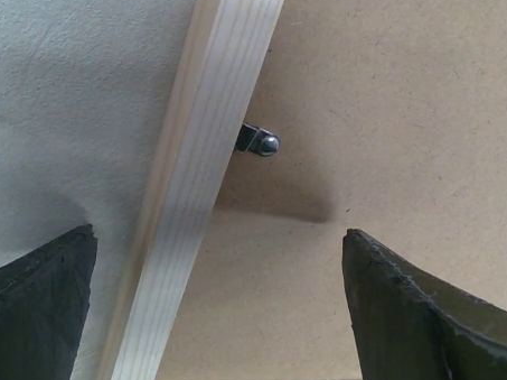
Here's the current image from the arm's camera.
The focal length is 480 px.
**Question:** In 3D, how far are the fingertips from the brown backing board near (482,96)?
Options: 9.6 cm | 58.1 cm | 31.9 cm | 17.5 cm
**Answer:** 9.6 cm

